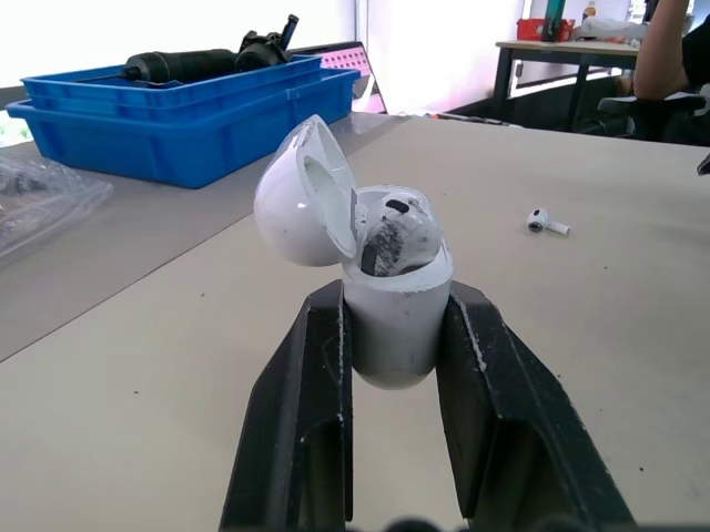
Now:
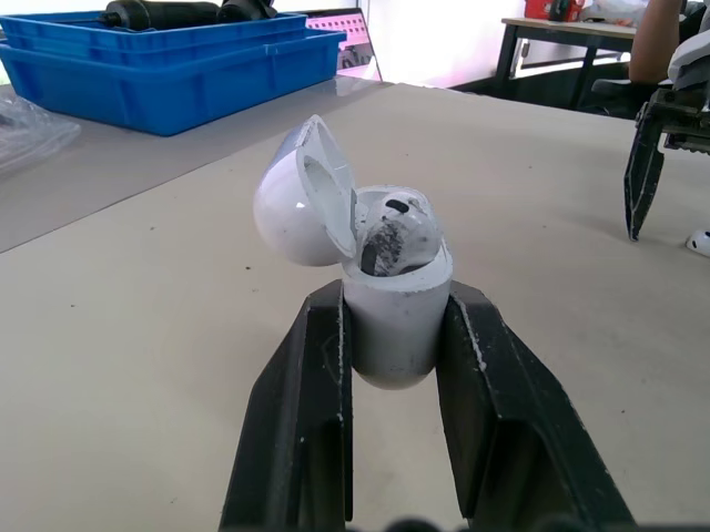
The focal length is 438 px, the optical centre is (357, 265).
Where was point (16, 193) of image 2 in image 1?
[56, 262]
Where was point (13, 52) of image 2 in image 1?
[39, 113]
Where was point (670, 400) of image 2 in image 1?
out of view
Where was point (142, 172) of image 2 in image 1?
[179, 230]
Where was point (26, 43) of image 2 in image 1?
[51, 104]
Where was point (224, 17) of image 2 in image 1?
[243, 64]
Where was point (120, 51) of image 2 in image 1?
[148, 107]
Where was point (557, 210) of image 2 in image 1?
[612, 248]
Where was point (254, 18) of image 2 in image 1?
[272, 63]
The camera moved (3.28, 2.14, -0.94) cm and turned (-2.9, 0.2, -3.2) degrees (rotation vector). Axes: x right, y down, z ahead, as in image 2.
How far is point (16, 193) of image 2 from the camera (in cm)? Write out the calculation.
Same point in image 1: (56, 262)
Lens distortion: too large to triangulate
Depth ≈ 28.3 cm
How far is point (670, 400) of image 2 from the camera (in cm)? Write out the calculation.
Same point in image 1: out of view, so can't triangulate
Depth ≈ 16.5 cm
